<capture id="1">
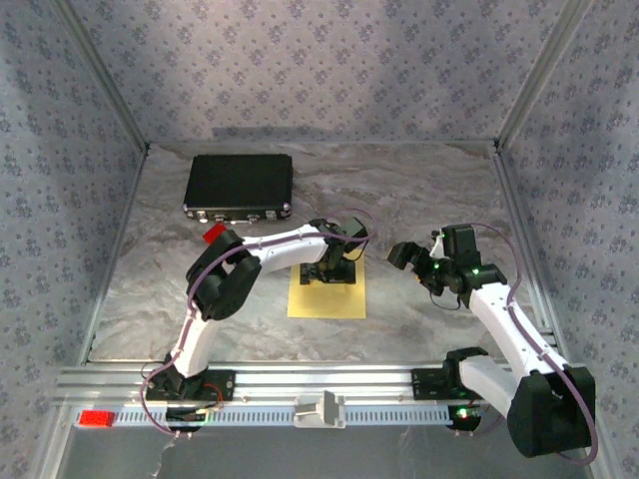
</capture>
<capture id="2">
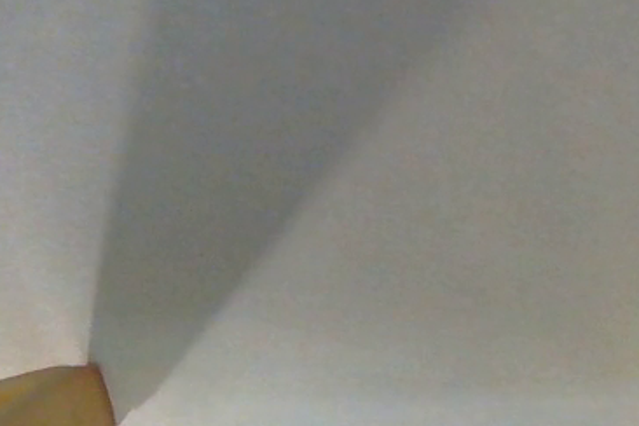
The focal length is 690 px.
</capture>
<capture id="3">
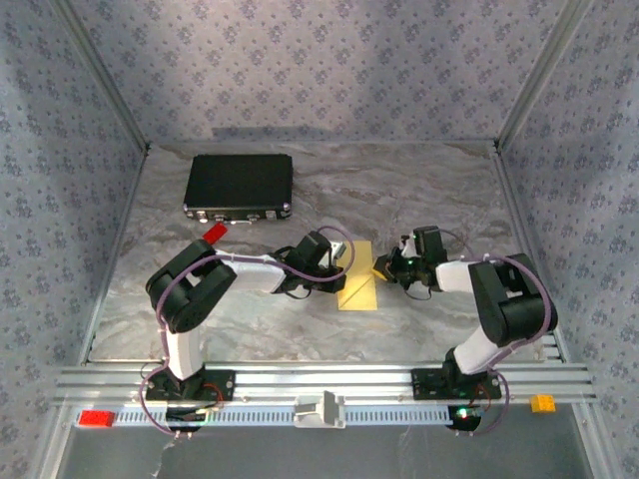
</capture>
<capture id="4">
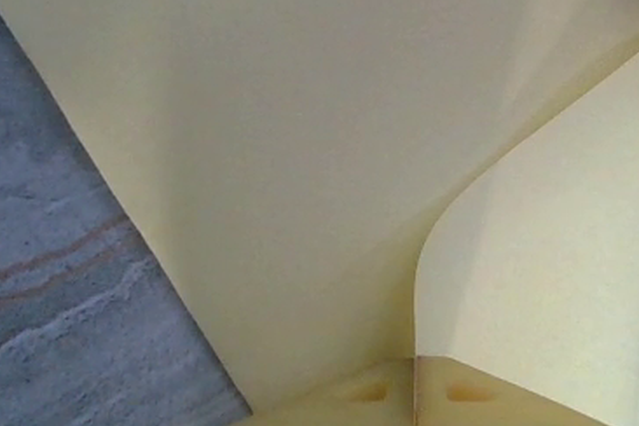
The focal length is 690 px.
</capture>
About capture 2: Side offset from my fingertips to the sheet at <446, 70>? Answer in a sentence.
The arm's lateral step to align the jaws with the sheet at <446, 70> is 0.4 centimetres right.
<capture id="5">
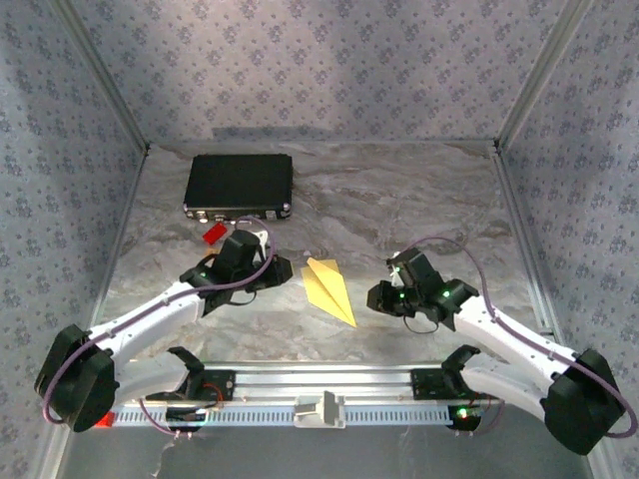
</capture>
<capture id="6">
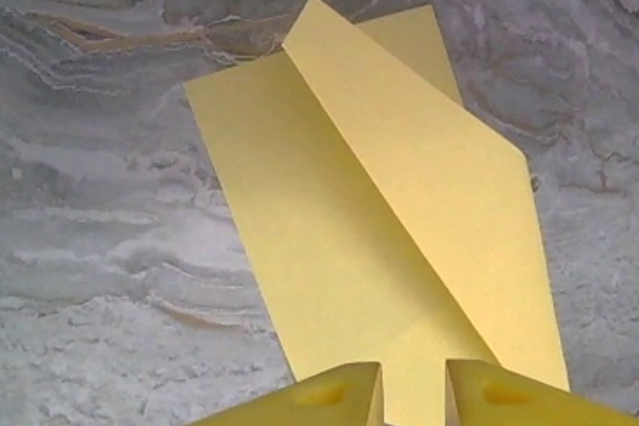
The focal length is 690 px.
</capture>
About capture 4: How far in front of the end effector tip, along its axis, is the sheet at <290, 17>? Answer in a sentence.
Depth-wise, along the approach, the sheet at <290, 17> lies in front of the fingers by 1.9 centimetres.
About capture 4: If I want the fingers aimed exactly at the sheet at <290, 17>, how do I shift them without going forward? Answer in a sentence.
For the TCP to aim directly at the sheet at <290, 17>, the required in-plane correction is 1.6 centimetres left and 4.7 centimetres up.
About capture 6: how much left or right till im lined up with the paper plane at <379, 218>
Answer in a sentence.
The arm's lateral step to align the jaws with the paper plane at <379, 218> is 1.0 centimetres left.
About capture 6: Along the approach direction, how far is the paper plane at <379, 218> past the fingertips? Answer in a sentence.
Along the tool axis, the paper plane at <379, 218> sits beyond the tool tip by 12.2 centimetres.
